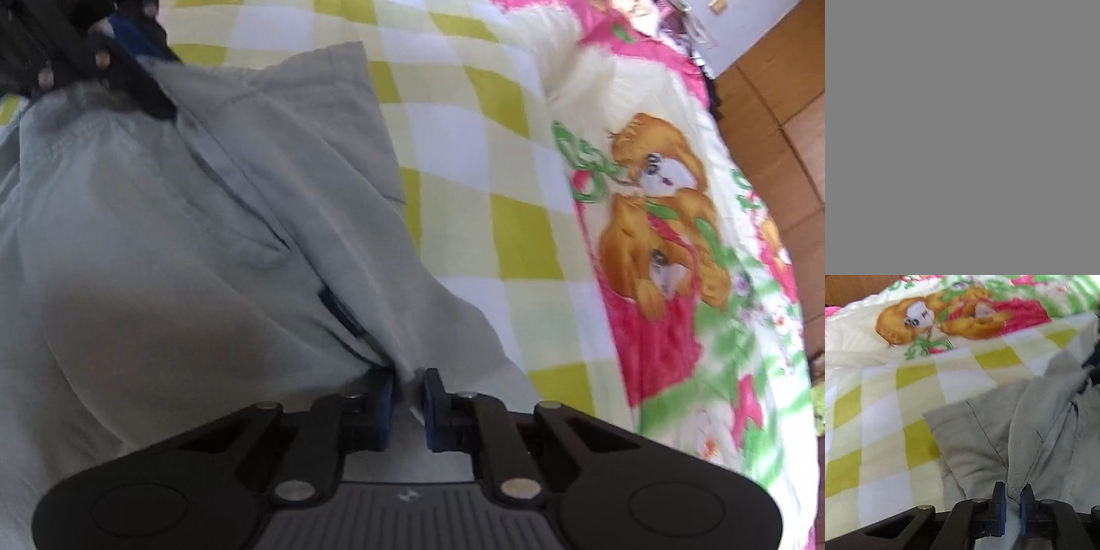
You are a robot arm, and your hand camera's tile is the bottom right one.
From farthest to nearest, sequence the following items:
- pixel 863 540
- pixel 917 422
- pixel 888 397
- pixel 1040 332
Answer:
pixel 1040 332 > pixel 888 397 > pixel 917 422 > pixel 863 540

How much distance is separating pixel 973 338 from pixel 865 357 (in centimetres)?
24.1

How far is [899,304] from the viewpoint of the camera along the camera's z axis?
533mm

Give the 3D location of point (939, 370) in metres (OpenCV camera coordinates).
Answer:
(-0.029, -0.052, 0.306)

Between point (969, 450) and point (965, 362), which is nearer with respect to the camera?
point (969, 450)

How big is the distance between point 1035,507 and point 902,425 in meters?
0.189

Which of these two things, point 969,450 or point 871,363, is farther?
point 871,363

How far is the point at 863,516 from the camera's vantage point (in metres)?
0.197

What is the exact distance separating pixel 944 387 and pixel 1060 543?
22.5cm

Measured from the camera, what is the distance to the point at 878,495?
0.209m

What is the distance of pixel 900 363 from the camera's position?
0.353m

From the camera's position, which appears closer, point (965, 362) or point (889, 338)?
point (965, 362)

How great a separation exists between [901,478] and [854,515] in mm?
59

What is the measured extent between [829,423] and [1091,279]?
1.882ft

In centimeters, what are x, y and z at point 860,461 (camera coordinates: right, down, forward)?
(-11.1, 4.9, 24.6)

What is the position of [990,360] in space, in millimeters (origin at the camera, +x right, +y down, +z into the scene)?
(35, -67, 317)

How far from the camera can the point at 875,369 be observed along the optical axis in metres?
0.354

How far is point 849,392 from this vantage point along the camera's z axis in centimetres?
33.7

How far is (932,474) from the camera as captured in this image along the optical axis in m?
0.209

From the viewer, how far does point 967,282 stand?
0.638 meters

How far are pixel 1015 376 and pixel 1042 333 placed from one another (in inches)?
4.87

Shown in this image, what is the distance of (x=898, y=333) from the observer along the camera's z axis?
0.497 m

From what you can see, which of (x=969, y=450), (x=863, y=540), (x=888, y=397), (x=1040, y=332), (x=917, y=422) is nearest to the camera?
(x=863, y=540)
